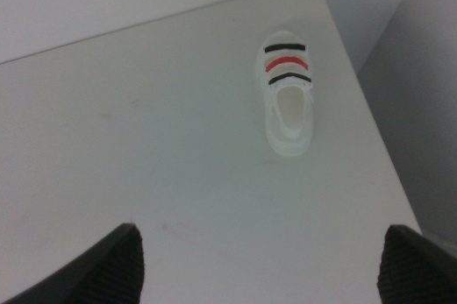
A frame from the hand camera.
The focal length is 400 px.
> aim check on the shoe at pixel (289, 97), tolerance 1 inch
No
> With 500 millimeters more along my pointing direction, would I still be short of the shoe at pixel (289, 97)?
No
